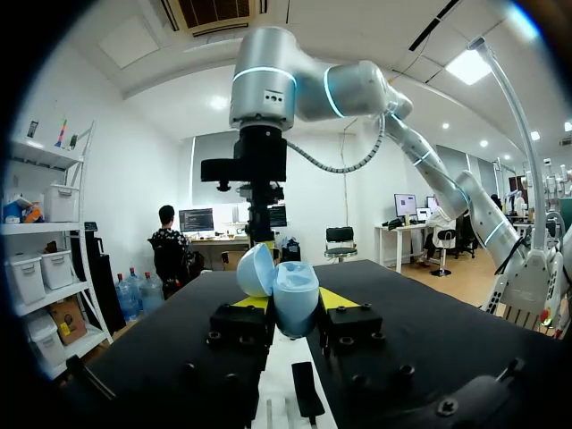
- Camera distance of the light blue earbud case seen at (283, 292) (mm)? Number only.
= 92
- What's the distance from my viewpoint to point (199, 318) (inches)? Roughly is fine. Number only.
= 12
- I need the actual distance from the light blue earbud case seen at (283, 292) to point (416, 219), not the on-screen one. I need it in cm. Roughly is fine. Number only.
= 309
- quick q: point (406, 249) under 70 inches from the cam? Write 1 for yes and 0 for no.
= 0
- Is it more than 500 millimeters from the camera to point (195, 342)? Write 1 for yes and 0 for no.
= 0
